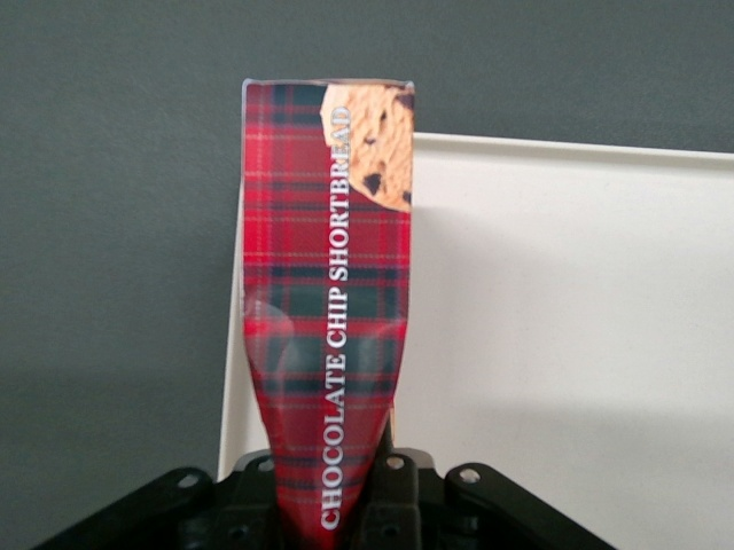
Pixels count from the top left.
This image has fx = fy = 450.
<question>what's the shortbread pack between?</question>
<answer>The shortbread pack is between the black gripper's jaws.</answer>
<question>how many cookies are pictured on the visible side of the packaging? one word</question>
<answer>One</answer>
<question>Is the spot at pixel (259,169) nearer to the point the photo was taken from than the pale tray at (551,344)? Return JSON.</question>
<answer>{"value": true}</answer>
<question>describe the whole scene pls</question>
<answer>A black gripper holds a red tartan package labelled chocolate chip shortbread. Behind it is an empty-looking white tray on a dark grey-green surface.</answer>
<question>Is the spot at pixel (301,279) nearer to the point the photo was taken from than the spot at pixel (457,331)? Return JSON.</question>
<answer>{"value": true}</answer>
<question>Give me the range from the camera to the box at (327,298). Report lengths in cm. Roughly is fine. Return JSON.</question>
<answer>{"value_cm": 9}</answer>
